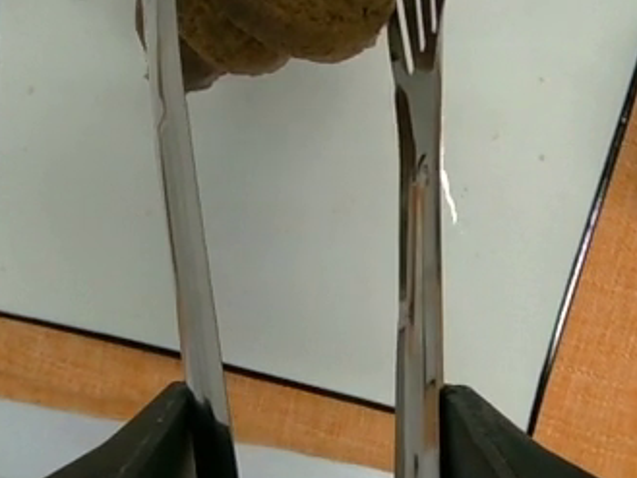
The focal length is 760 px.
Input: Camera distance of the plate at (88, 204)? No need to be exact.
Output: 0.27 metres
Input: How far does the camera sit from the surface at (634, 188)? No need to be exact.
Output: 0.26 metres
Input: Depth to the surface at (301, 223), please. No need to be exact.
Output: 0.27 metres
Input: what depth is the surface at (16, 399) at
No need to be exact.
Output: 0.30 metres
Input: How far would I have to move to get from the plate at (88, 204) to the surface at (459, 70) in a straight line? No need to be exact.
Output: 0.14 metres
